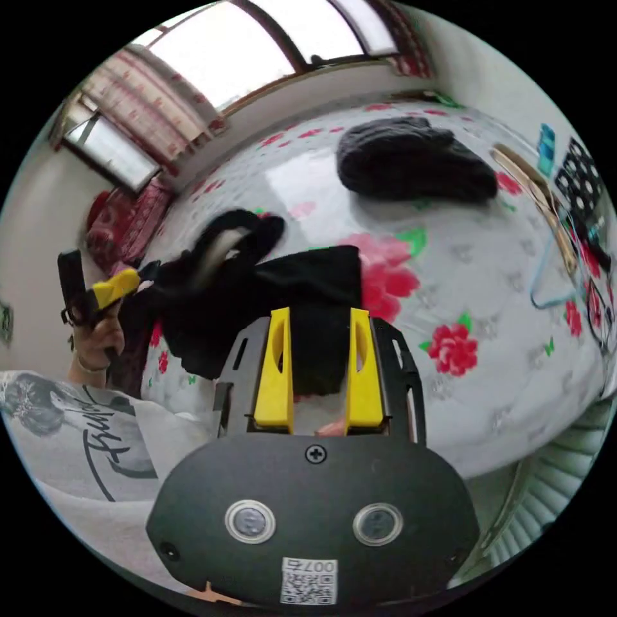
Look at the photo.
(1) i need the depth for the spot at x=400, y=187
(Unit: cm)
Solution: About 33.4 cm
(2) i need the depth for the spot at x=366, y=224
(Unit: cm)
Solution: About 37.3 cm
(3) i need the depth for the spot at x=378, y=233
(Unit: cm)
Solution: About 35.2 cm
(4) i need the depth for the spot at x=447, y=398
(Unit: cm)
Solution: About 20.8 cm
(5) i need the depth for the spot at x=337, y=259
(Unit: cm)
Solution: About 34.0 cm
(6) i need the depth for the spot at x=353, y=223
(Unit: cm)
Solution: About 38.9 cm
